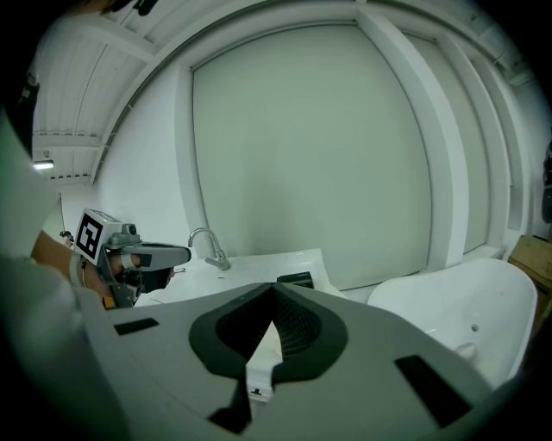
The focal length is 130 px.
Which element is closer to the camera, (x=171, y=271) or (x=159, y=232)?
(x=171, y=271)

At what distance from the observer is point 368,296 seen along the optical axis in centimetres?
64.8

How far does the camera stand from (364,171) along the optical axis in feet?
2.018

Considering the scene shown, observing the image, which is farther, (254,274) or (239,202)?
(239,202)

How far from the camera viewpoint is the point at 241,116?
709mm

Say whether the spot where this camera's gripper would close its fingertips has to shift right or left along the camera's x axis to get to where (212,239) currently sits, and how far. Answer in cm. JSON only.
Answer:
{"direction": "left", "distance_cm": 32.8}

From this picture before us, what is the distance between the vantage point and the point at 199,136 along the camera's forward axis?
80.2cm

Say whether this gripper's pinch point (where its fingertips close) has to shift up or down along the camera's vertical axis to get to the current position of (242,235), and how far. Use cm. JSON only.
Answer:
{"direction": "down", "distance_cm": 5.4}

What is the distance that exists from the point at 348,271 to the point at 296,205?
534mm

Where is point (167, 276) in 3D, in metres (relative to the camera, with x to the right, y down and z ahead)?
(-0.188, 0.099, 0.178)

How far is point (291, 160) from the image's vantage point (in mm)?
696

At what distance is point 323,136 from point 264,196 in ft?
1.596

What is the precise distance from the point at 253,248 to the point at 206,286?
366 mm

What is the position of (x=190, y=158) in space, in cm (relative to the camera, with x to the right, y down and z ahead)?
(-63.6, -45.3, 81.7)

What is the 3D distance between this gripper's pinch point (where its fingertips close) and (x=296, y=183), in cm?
66.9

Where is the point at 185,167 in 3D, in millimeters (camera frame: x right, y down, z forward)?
(-642, -370, 779)

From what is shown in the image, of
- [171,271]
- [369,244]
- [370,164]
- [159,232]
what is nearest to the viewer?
[171,271]

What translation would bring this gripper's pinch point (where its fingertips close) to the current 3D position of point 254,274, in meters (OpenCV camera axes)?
(-0.100, 0.219, 0.505)

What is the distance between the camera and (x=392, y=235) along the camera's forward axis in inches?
24.81

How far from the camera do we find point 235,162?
0.772 meters

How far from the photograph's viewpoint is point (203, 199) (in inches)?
34.60

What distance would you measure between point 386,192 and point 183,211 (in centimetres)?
129.4

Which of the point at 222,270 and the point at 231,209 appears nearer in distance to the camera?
the point at 222,270

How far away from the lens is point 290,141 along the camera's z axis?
0.677m

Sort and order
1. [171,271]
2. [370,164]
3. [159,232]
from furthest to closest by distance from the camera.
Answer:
[159,232]
[370,164]
[171,271]

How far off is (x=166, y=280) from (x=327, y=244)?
2.441 ft

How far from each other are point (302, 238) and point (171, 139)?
1194 mm
